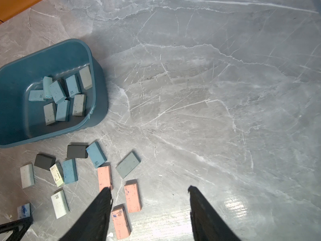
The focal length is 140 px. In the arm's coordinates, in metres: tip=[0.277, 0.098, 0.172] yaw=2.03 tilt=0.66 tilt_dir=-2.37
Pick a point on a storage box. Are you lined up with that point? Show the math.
Storage box: pixel (14, 137)
Going straight down, the gripper lands at: (170, 161)
Error right in the picture ≈ -0.337 m
Error up in the picture ≈ 0.038 m
Picture right, in the arm's axes = (cos(yaw), sin(yaw)) = (cos(2.03), sin(2.03)) = (-0.443, 0.896)
Picture up, in the arm's axes = (-sin(yaw), cos(yaw)) = (-0.896, -0.443)
Move = error right × picture right + error up × picture up = -0.337 × (-0.443, 0.896) + 0.038 × (-0.896, -0.443) = (0.115, -0.319) m
New position = tip + move = (0.277, 0.098) + (0.115, -0.319) = (0.392, -0.221) m
Distance to move = √(0.115² + (-0.319)²) = 0.339 m
Lined up (within 0.02 m)? 0.339 ≥ 0.02, so no
